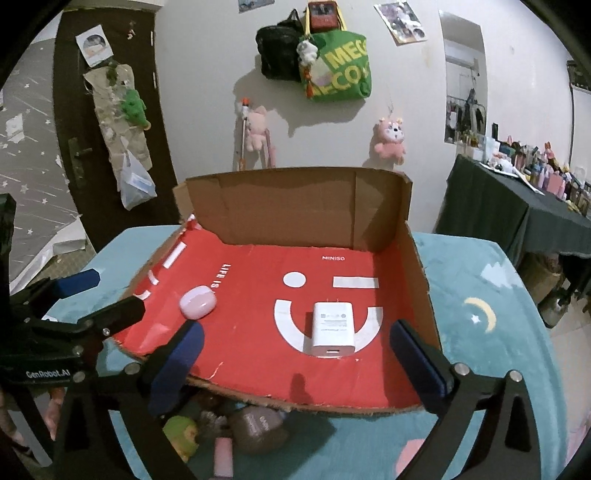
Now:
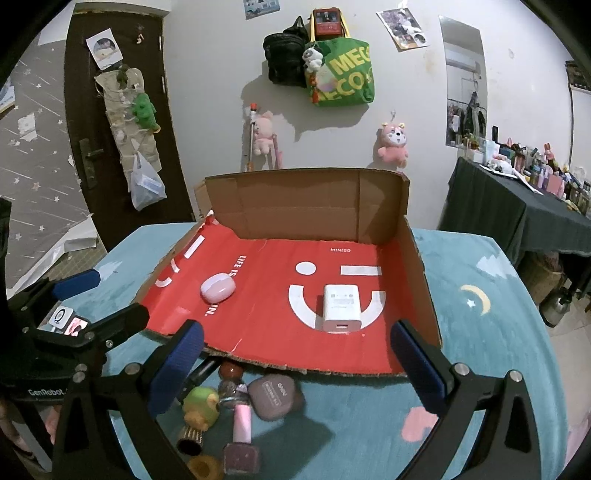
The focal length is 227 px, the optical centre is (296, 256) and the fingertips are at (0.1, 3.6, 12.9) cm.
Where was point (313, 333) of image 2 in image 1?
[301, 357]
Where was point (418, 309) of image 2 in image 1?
[419, 320]
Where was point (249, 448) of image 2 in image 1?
out of view
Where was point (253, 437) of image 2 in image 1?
[235, 472]
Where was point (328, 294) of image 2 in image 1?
[318, 313]
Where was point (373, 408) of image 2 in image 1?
[365, 442]
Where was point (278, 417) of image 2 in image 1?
[261, 452]
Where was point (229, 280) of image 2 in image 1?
[210, 294]
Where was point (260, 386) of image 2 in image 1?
[242, 419]
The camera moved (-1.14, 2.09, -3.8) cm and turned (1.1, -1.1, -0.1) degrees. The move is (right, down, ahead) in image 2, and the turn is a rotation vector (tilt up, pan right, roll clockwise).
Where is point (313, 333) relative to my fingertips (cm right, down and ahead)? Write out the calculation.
Same point in image 1: (301, 357)
Lens distortion: too large to triangulate
Depth ≈ 26.6 cm
Right of the camera ≈ 2.1 cm
Down from the camera ≈ 9.4 cm
From the fingertips = (right, down, depth) − fingertips = (2.1, 9.4, 26.6) − (0.1, 3.6, 12.9) = (2.0, 5.8, 13.7) cm
Is that point where the fingertips would close? no
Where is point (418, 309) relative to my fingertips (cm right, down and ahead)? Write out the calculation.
Same point in image 1: (419, 320)
Lens distortion: too large to triangulate
Depth ≈ 22.9 cm
Right of the camera ≈ 14.1 cm
Down from the camera ≈ 6.1 cm
From the fingertips = (right, down, depth) − fingertips = (14.1, 6.1, 22.9) − (0.1, 3.6, 12.9) = (14.0, 2.5, 10.0) cm
Is that point where the fingertips would close? no
